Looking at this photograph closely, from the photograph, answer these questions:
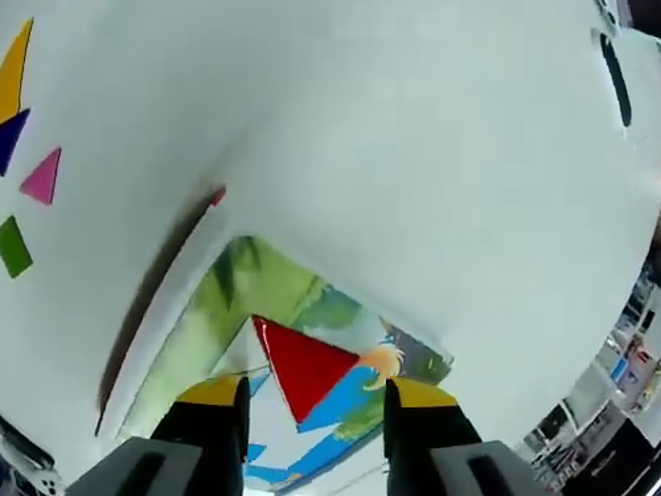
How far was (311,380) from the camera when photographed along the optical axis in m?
0.133

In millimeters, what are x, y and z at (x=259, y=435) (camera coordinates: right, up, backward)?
(-43, -117, -142)

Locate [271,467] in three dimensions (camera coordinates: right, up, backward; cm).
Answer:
(-4.2, -16.6, -16.0)

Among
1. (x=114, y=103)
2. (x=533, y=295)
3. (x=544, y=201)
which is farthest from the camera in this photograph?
(x=533, y=295)

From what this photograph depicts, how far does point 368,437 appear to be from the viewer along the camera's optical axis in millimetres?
170

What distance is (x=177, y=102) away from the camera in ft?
0.294

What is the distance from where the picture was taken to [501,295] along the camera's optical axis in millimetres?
184

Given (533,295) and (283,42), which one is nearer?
(283,42)

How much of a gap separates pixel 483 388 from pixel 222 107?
327mm

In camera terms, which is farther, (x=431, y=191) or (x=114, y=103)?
(x=431, y=191)

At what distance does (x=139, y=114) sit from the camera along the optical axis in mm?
86

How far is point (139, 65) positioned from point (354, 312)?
0.484ft

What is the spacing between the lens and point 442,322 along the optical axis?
17.3 cm

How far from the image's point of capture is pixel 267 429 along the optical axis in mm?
141

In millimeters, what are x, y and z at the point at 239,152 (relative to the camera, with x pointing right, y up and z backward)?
(-36, 39, -105)

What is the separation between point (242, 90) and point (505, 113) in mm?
144

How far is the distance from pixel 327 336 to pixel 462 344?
5.03 inches

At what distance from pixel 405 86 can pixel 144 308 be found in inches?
6.58

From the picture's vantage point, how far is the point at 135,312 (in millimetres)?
117

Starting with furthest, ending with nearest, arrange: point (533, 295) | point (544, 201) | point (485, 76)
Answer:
point (533, 295) → point (544, 201) → point (485, 76)

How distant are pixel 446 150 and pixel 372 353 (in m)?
0.111

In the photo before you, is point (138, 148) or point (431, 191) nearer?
point (138, 148)

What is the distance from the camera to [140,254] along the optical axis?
10.8 cm
